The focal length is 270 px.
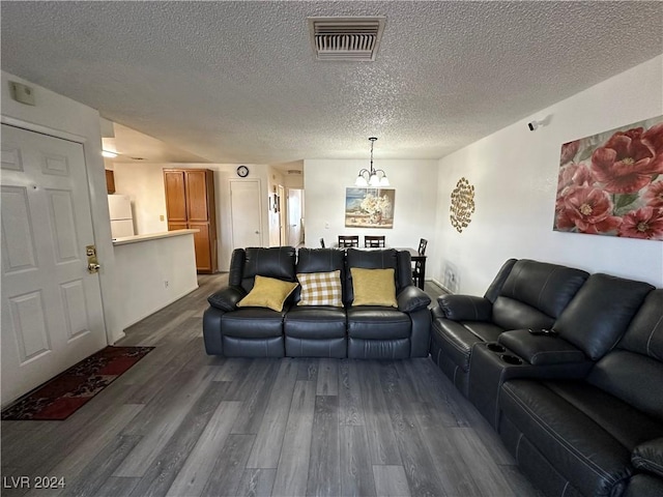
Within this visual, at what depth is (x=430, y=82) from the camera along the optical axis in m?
2.10

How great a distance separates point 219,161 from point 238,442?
5.32 m

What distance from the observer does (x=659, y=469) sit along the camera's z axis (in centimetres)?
96

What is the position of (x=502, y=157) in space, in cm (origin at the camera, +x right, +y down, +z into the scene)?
(208, -110, 329)

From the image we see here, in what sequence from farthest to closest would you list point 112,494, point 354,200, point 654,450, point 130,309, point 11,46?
1. point 354,200
2. point 130,309
3. point 11,46
4. point 112,494
5. point 654,450

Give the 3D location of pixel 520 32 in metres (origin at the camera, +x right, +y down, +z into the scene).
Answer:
(1.04, -1.19, 1.49)

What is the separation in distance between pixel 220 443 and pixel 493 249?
11.5 feet

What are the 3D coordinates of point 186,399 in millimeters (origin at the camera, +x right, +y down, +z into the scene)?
(-1116, 1164, 2094)

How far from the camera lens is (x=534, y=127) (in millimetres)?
2711

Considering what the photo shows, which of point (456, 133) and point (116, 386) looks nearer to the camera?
point (116, 386)

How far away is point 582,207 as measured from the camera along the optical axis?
86.8 inches

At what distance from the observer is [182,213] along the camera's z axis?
577 centimetres

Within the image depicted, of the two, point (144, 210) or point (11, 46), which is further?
point (144, 210)

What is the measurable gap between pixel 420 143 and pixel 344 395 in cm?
356

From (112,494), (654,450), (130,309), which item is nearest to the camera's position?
(654,450)

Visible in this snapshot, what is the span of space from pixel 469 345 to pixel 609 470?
0.97 m

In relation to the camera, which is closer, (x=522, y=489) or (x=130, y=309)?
(x=522, y=489)

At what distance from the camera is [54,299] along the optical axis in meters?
2.34

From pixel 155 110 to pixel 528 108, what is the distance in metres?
3.66

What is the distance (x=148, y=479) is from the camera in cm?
146

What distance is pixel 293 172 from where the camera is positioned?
8.13m

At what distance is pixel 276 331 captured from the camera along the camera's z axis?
2527 mm

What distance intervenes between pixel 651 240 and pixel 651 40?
1.19 m
